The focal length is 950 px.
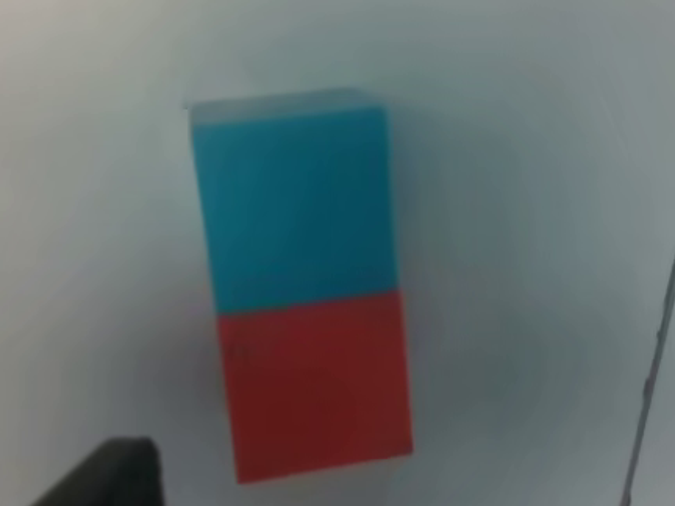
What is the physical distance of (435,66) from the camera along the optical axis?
234mm

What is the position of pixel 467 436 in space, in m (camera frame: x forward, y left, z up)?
(0.264, -0.036, -0.051)

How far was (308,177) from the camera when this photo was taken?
0.194m

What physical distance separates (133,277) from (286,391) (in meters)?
0.054

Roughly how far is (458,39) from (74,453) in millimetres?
140

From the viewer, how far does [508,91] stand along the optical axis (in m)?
0.240

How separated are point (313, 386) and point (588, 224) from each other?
95 millimetres

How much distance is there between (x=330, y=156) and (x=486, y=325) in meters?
0.085

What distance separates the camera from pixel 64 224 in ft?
0.745

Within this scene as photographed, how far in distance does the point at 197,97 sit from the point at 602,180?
0.108 m

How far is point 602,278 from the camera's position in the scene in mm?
259

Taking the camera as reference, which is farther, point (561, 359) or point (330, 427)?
point (561, 359)

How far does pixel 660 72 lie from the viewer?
0.245m

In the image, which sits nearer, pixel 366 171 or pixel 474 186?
pixel 366 171

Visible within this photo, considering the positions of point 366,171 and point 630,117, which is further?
point 630,117

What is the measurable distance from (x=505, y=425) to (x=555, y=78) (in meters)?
0.097

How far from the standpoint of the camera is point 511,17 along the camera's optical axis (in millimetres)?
234

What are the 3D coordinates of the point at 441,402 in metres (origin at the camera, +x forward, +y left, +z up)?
(0.259, -0.028, -0.041)

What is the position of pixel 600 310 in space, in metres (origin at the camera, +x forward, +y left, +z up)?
(0.262, -0.073, -0.016)

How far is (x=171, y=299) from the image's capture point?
0.237m

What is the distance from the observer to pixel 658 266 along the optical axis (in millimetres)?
261
